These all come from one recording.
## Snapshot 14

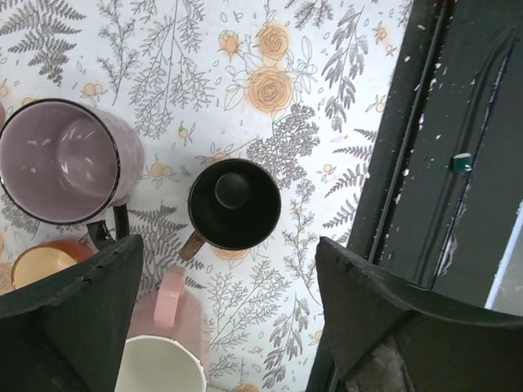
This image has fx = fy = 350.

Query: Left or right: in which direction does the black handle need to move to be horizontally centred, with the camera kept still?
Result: right
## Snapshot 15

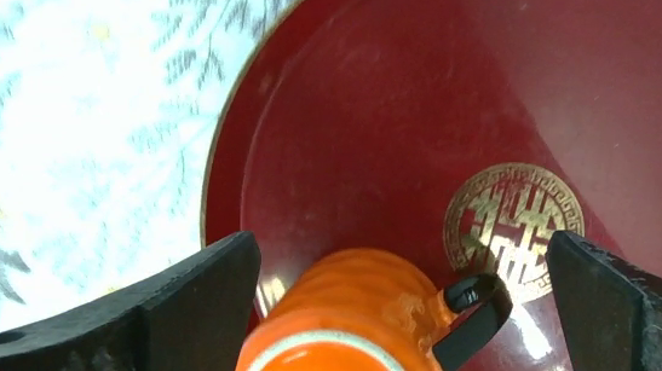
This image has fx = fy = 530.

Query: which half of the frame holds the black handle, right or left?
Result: right
